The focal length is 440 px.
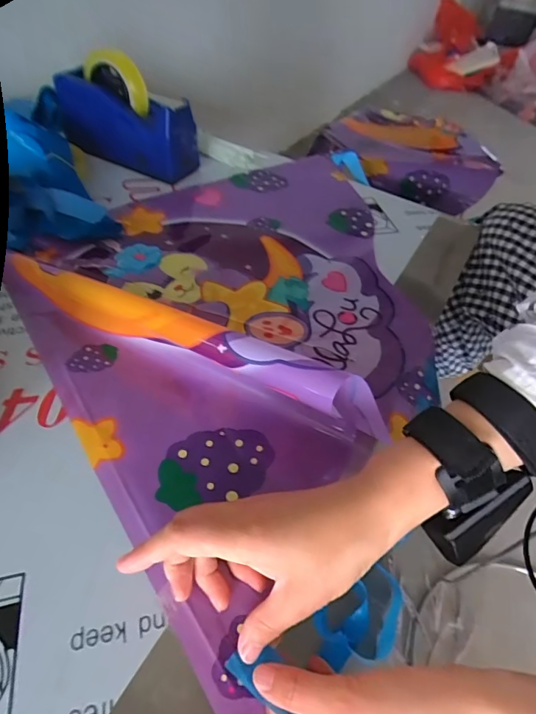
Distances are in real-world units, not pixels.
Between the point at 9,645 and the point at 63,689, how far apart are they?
4.4 cm

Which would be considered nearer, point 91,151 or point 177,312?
point 177,312

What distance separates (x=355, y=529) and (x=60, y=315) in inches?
13.86

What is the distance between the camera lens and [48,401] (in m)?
0.376

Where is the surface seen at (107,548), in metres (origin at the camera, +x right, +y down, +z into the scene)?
(-0.109, 0.131, 0.302)

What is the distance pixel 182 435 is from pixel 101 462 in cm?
6.4

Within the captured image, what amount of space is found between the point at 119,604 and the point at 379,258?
1.539 feet

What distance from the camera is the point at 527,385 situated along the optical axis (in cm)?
24.7

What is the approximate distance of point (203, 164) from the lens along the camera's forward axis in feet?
2.329

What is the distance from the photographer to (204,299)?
48.3cm

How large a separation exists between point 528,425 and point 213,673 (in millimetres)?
229

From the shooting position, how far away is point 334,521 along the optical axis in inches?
9.73

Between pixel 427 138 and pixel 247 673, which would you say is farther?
pixel 427 138

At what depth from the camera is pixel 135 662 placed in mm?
262

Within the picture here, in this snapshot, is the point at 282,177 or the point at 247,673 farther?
the point at 282,177

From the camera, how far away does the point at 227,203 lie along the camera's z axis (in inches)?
24.63

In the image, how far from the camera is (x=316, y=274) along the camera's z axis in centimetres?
52.8

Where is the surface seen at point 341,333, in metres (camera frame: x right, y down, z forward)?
(0.078, -0.025, 0.464)

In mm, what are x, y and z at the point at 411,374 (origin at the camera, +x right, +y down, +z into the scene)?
(140, 17, 431)

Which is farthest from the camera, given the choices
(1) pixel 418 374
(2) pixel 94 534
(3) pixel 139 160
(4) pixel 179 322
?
(3) pixel 139 160

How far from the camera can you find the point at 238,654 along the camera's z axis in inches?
10.44

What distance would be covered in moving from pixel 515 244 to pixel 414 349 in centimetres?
23.9

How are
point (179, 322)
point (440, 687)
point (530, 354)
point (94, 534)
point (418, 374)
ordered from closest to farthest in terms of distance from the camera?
1. point (440, 687)
2. point (530, 354)
3. point (94, 534)
4. point (179, 322)
5. point (418, 374)
